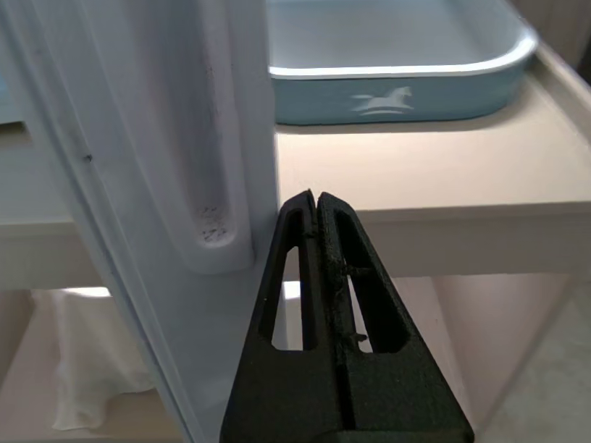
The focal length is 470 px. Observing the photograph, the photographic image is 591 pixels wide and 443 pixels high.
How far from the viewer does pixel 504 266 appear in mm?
461

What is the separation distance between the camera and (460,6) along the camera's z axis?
680 mm

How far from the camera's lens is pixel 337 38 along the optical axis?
2.104 feet

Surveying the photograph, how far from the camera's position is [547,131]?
475mm

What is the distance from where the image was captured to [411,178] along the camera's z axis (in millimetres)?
428

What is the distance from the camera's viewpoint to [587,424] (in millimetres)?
1142

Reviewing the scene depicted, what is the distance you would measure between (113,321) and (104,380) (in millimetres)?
137

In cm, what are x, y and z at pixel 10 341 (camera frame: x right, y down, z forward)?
(-51.9, 21.8, 83.0)

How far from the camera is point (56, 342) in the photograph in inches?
33.75

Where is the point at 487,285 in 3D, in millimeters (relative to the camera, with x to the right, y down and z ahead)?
(278, 94, 697)

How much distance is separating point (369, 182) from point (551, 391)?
1.072 m

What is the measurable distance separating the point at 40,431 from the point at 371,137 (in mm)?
713

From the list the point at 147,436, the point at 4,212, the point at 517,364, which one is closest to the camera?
the point at 4,212

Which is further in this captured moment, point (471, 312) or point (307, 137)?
point (471, 312)

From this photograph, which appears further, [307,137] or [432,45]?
[432,45]

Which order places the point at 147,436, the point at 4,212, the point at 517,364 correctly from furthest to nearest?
the point at 147,436 → the point at 517,364 → the point at 4,212

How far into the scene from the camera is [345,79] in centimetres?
45.7

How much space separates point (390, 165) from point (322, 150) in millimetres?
66

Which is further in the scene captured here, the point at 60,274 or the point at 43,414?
the point at 43,414

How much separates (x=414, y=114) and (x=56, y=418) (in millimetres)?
728

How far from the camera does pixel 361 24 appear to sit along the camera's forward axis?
0.666 m

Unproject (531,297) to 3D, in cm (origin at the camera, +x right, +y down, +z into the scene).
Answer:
(28.1, 9.2, 57.2)

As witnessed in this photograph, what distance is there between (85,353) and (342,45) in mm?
585
